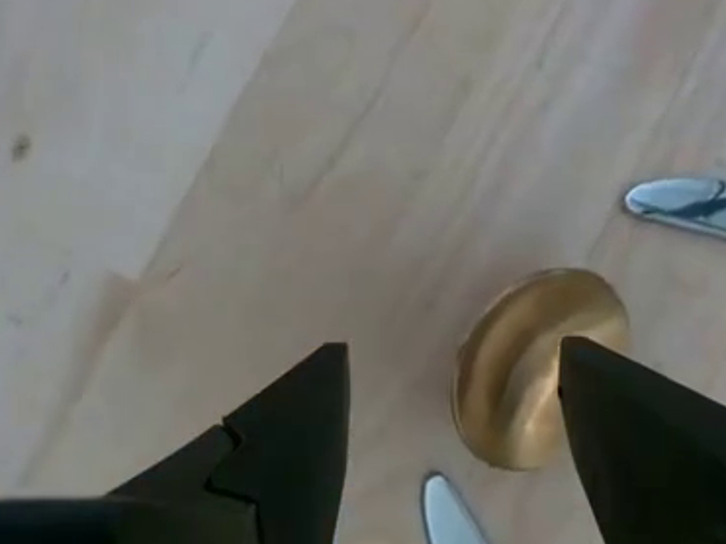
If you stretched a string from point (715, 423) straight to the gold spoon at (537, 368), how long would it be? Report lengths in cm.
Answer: 6.6
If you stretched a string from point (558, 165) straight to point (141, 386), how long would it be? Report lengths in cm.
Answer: 11.5
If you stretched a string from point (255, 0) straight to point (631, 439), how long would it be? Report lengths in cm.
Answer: 12.4
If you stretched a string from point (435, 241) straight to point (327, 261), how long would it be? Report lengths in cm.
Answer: 2.7
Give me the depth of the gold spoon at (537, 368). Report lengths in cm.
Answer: 13.7
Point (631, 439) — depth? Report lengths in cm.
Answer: 7.8
